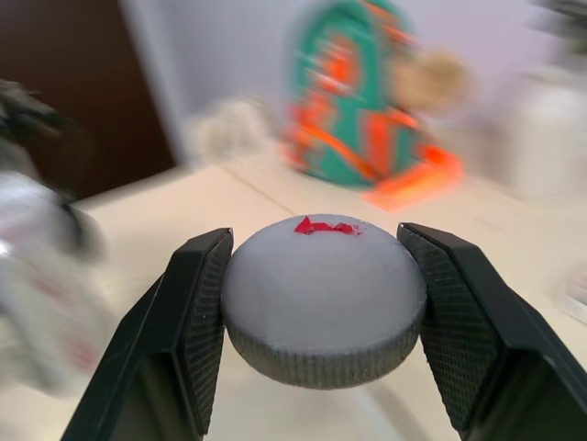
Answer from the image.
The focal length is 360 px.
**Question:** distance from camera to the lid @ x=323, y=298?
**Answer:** I'd estimate 7.5 centimetres.

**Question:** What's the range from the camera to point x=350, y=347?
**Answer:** It's 6.6 centimetres away.

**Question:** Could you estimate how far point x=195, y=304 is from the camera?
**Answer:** 6.6 centimetres, roughly.

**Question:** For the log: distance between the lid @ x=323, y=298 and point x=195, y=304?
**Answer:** I'd say 2.6 centimetres.

